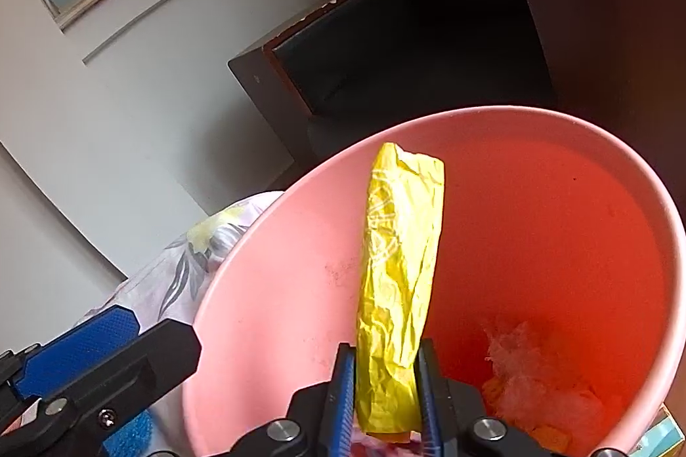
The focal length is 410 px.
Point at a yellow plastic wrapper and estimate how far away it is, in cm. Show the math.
Pixel: (406, 188)
Edge pixels: (361, 287), (430, 293)
Span in the image = sqrt((430 - 361)**2 + (293 - 287)**2) = 69 px
Real span ~ 2.0 cm
Distance = focal length * real span / span in the image = 410 * 2.0 / 69 = 11.9 cm
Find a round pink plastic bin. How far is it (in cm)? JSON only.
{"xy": [562, 233], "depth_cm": 21.1}
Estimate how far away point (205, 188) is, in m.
1.228
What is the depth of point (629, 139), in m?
0.405
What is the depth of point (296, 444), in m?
0.075
